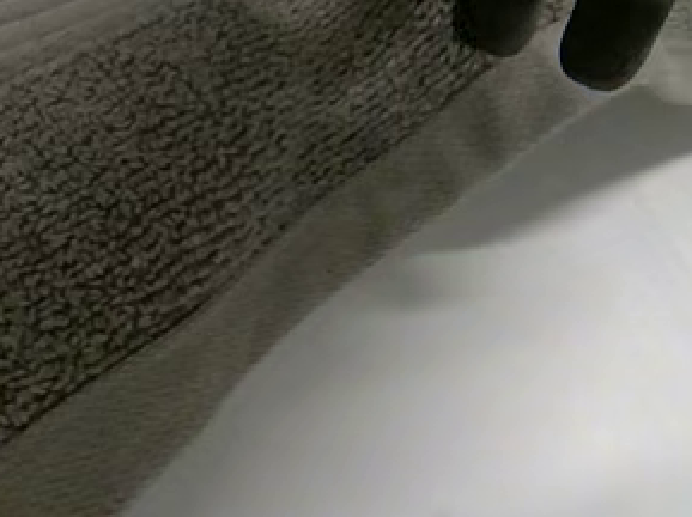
the surface at [58, 123] z-depth: 0.159 m
far object the surface at [312, 58] vs the surface at [27, 77]: the surface at [312, 58]
estimated 3D distance, the surface at [312, 58] to the hem @ [202, 357]: 0.066 m
distance from camera to the hem @ [202, 357]: 0.159 m
Distance (the surface at [362, 408], the surface at [429, 242]): 0.052 m
